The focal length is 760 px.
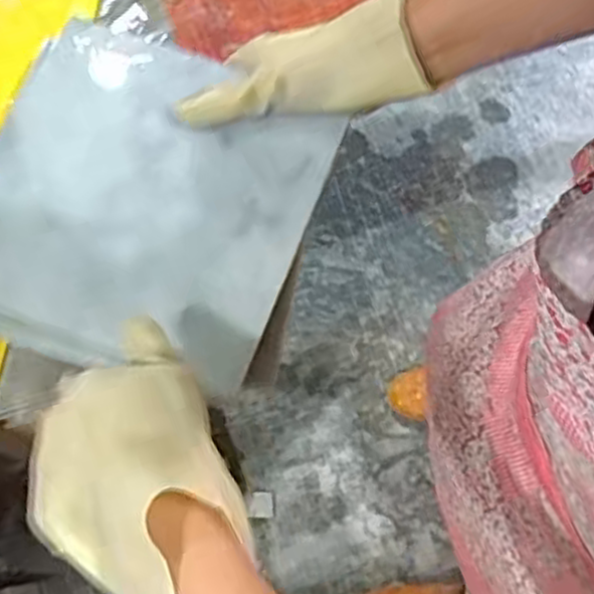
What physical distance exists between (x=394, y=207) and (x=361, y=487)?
0.487 metres

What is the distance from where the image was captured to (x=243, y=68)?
471 mm

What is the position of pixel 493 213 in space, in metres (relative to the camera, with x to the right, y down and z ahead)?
(0.354, -0.150, 1.356)

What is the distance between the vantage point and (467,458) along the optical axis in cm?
61.8

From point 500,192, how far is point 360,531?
636 mm

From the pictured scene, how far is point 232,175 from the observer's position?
0.464 m

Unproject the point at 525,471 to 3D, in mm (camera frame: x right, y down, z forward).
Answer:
(149, 114, 499)

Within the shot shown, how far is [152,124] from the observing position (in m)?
0.474

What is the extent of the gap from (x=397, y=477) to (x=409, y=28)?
885 mm

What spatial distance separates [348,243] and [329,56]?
34.44 inches

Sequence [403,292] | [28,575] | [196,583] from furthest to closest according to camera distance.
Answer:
[403,292] → [28,575] → [196,583]

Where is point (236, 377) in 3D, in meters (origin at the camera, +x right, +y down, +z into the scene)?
(-0.034, 0.045, 0.433)

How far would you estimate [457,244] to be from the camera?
1.343 m

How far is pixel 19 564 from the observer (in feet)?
3.732

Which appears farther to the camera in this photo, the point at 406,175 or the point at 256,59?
the point at 406,175

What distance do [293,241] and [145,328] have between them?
0.400 ft

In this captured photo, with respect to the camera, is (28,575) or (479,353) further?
(28,575)

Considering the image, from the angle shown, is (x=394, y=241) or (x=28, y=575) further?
(x=394, y=241)

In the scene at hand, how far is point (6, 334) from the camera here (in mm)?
446

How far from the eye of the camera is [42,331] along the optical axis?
442 millimetres

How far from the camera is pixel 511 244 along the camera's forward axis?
135.1 centimetres

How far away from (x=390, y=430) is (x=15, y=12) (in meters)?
0.877

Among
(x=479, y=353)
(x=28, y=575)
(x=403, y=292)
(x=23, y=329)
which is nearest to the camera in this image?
(x=23, y=329)
